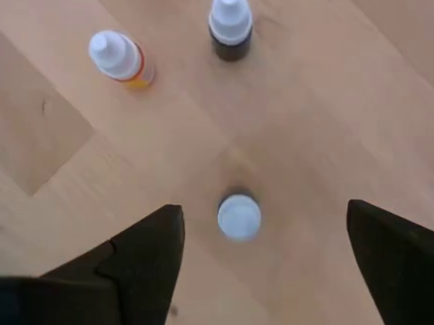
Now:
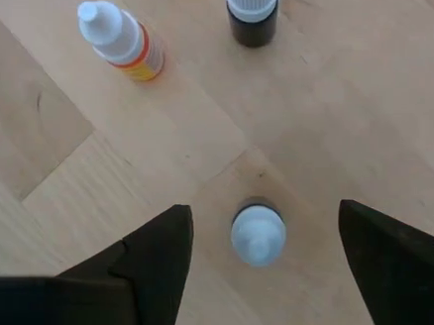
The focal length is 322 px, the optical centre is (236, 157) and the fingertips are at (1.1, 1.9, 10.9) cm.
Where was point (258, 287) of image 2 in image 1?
[240, 258]
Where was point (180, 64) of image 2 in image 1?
[169, 75]
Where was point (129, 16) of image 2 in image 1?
[129, 41]
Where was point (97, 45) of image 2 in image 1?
[104, 67]
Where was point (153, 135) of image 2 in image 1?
[147, 136]
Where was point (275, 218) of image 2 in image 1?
[252, 204]
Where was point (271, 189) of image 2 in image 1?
[249, 179]
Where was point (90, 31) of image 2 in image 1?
[99, 57]
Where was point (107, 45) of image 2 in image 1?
[113, 67]
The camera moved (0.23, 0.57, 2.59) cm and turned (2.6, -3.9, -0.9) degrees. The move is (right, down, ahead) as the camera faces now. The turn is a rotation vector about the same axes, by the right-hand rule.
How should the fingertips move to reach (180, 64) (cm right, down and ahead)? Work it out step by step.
In image 1: (169, 75)
Lens distortion: small
Without the rotation = (169, 75) rotated by (-2.6, 3.9, 0.9) degrees = (193, 90)
Disparity in y = 90 - 64 = 26 px
Pixels from centre = 90 - 157 = -67 px
Depth = (focal length × move down - pixels from centre × move ahead) / disparity = (322 × 0.57 - (-67) × 2.59) / 26 = (183.54 - (-173.53)) / 26 = 357.07 / 26 = 13.7 cm
Right of the camera = (x - centre x) × depth / focal length = (180 - 236) × 13.7 / 322 = -2.4 cm
Down from the camera = (y - centre y) × depth / focal length = (64 - 157) × 13.7 / 322 = -4.0 cm
Offset = (right, down, depth) - fingertips = (-2.4, -4.0, 13.7) - (1.1, 1.9, 10.9) = (-3.5, -5.9, 2.8) cm
Between the fingers? no
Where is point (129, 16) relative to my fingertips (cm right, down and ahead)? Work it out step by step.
In image 1: (129, 41)
Lens distortion: small
Without the rotation = (129, 41) rotated by (-2.6, 3.9, 0.9) degrees = (156, 58)
Disparity in y = 58 - 16 = 42 px
Pixels from centre = 58 - 157 = -99 px
Depth = (focal length × move down - pixels from centre × move ahead) / disparity = (322 × 0.57 - (-99) × 2.59) / 42 = (183.54 - (-256.41)) / 42 = 439.95 / 42 = 10.5 cm
Right of the camera = (x - centre x) × depth / focal length = (129 - 236) × 10.5 / 322 = -3.5 cm
Down from the camera = (y - centre y) × depth / focal length = (16 - 157) × 10.5 / 322 = -4.6 cm
Offset = (right, down, depth) - fingertips = (-3.5, -4.6, 10.5) - (1.1, 1.9, 10.9) = (-4.6, -6.5, -0.4) cm
Between the fingers? no
